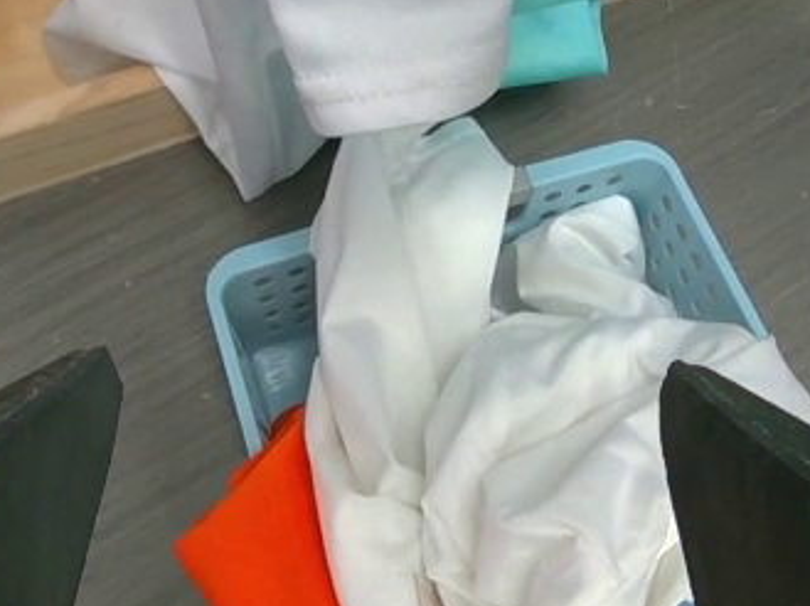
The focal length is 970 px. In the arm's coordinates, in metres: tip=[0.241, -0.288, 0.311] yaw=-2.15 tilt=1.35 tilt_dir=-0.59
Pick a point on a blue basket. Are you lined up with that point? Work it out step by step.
Blue basket: at (636, 178)
Spot straight below the gripper: (362, 577)
Gap right in the image ≈ 0.118 m
Gap up in the image ≈ 0.179 m
Image right, in the arm's axes = (cos(yaw), sin(yaw)) = (cos(-2.15), sin(-2.15)) = (-0.547, -0.837)
Image up, in the arm's axes = (-sin(yaw), cos(yaw)) = (0.837, -0.547)
Move = gap right × image right + gap up × image up = 0.118 × (-0.547, -0.837) + 0.179 × (0.837, -0.547) = (0.085, -0.197) m
Goal = tip + move = (0.241, -0.288) + (0.085, -0.197) = (0.326, -0.485) m
Distance to move = √(0.085² + (-0.197)²) = 0.215 m
Lined up (within 0.02 m)? 0.215 ≥ 0.02, so no
